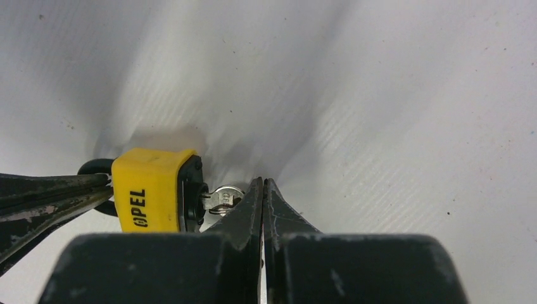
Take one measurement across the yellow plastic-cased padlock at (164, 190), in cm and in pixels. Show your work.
Real span ~ 4.3 cm
Edge pixels: (114, 190), (208, 190)
Span in pixels = 208 - 114 = 94 px
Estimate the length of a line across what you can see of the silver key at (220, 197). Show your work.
Real span ~ 1.8 cm
Edge pixels: (207, 210), (233, 186)
Span in pixels = sqrt((233 - 207)**2 + (210 - 186)**2) = 35 px
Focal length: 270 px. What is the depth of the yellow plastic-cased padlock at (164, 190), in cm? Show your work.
Depth = focal length * real span / span in pixels = 270 * 4.3 / 94 = 12.4 cm
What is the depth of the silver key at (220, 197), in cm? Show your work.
Depth = focal length * real span / span in pixels = 270 * 1.8 / 35 = 13.9 cm
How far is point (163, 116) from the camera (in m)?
0.14
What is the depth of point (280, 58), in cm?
13.1
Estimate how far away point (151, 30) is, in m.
0.13
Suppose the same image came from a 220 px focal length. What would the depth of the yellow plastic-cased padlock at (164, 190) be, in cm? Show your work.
Depth = focal length * real span / span in pixels = 220 * 4.3 / 94 = 10.1 cm
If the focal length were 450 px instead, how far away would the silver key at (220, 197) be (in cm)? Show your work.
Depth = focal length * real span / span in pixels = 450 * 1.8 / 35 = 23.1 cm
